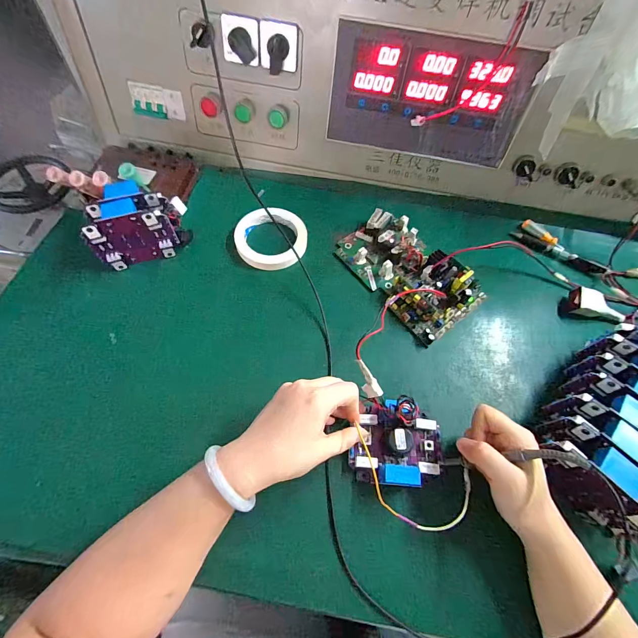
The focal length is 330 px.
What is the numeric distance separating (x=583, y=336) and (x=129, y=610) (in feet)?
1.820

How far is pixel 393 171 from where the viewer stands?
517 millimetres

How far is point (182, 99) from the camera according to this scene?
1.633 ft

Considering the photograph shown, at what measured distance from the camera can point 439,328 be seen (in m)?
0.436

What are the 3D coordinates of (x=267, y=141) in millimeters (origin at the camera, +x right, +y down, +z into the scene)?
(-79, -273, 513)

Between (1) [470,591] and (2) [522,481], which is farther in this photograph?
(1) [470,591]

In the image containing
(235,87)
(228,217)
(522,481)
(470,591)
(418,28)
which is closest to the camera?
(522,481)

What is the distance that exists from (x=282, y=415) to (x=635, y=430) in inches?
13.04

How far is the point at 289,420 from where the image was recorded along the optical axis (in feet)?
0.935

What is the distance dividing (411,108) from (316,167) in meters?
0.156

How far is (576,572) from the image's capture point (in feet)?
0.924

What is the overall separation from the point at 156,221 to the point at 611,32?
1.832 ft

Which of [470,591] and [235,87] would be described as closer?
[470,591]

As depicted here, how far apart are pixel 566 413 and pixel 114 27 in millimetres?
737

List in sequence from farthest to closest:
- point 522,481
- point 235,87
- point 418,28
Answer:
1. point 235,87
2. point 418,28
3. point 522,481

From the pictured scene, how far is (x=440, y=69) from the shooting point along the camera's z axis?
1.379 feet

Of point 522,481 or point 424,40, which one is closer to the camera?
point 522,481

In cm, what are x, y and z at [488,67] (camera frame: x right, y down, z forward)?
(20.7, -30.8, 40.8)

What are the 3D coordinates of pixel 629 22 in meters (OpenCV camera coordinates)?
(0.330, -0.315, 0.355)

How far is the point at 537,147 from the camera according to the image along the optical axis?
461 mm

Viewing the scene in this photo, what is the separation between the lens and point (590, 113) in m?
0.419

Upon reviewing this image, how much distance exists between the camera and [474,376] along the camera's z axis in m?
0.420

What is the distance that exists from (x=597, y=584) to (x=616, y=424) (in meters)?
0.139
